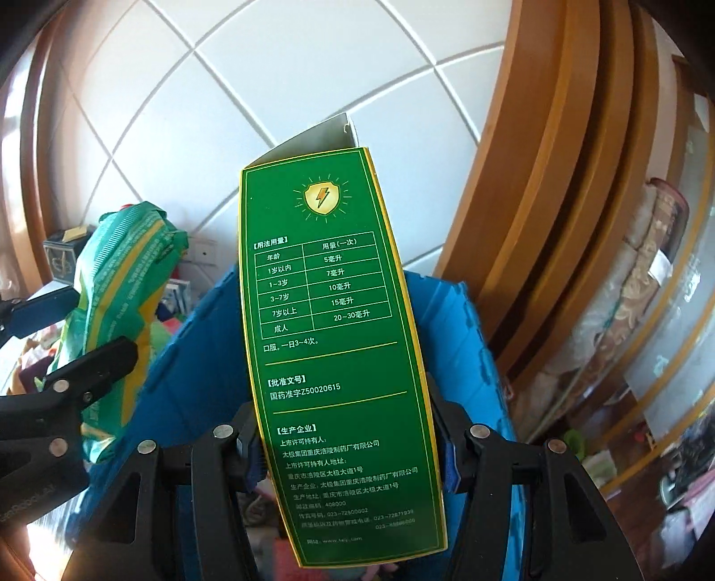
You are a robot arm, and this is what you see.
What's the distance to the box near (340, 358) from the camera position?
~8.9 centimeters.
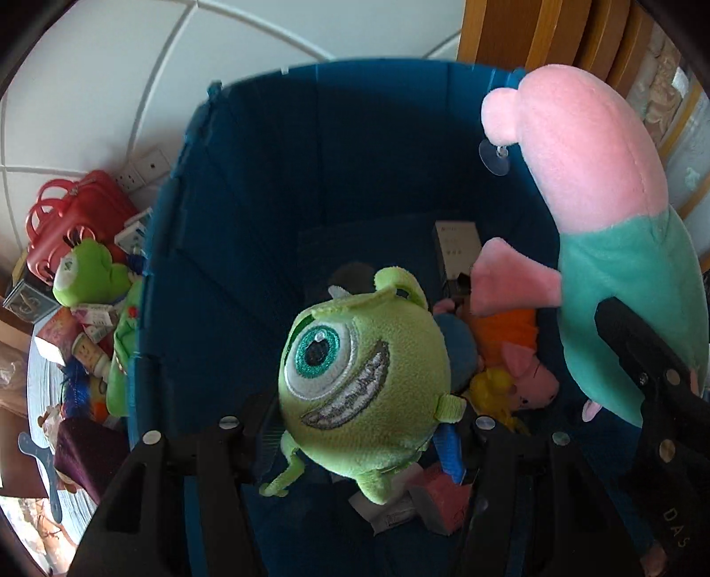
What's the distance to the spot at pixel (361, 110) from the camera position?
~25.5 centimeters.
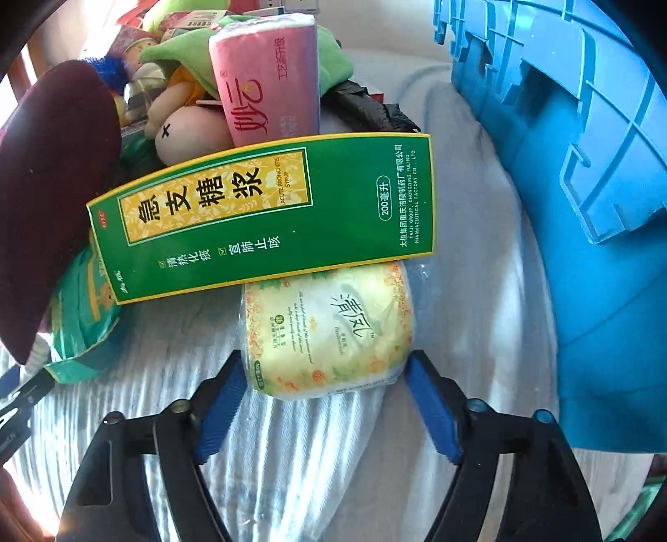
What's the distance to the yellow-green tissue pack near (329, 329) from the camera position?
~9.8 centimeters.
